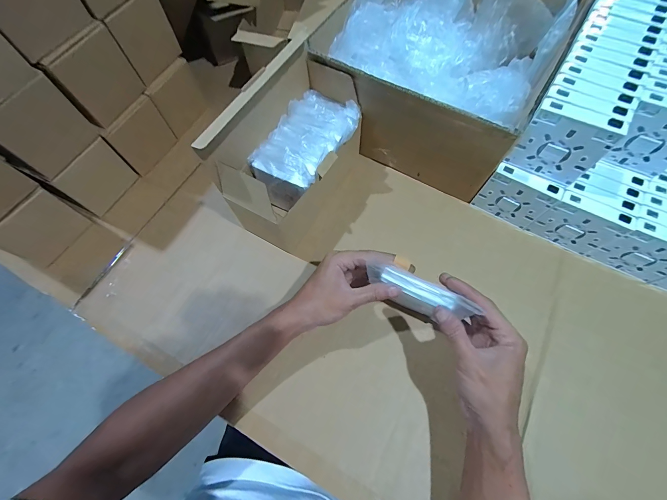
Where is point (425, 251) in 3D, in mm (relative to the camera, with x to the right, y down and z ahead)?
(138, 2, 447)

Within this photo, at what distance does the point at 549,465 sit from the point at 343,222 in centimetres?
39.8

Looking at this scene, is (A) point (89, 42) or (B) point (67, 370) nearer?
(A) point (89, 42)

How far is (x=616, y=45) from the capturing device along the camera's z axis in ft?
1.173

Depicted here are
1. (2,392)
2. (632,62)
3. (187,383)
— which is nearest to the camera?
(187,383)

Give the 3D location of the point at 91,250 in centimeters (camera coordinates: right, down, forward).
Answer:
(-37.2, 0.0, 45.5)

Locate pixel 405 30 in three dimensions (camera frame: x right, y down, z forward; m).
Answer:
(0.104, -0.318, 0.429)

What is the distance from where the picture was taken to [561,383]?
1.278 feet

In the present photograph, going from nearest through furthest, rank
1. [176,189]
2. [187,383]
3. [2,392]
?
[187,383], [176,189], [2,392]

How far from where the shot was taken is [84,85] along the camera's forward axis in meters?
0.386

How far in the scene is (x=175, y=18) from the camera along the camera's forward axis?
48.0cm

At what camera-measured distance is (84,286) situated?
43.4 cm

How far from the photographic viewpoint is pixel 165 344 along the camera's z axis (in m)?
0.406

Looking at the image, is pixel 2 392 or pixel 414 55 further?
pixel 2 392

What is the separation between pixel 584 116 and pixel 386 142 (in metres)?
0.240

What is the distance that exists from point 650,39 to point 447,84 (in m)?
0.227

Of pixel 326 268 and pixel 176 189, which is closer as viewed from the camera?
pixel 326 268

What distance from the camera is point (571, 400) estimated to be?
378mm

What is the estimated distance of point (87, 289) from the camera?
1.403 feet

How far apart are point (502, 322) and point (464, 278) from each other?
4.90 inches

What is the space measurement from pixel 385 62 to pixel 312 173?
8.17 inches

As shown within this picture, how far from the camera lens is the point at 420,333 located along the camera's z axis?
40.0 centimetres

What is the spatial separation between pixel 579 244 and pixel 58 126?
0.820m
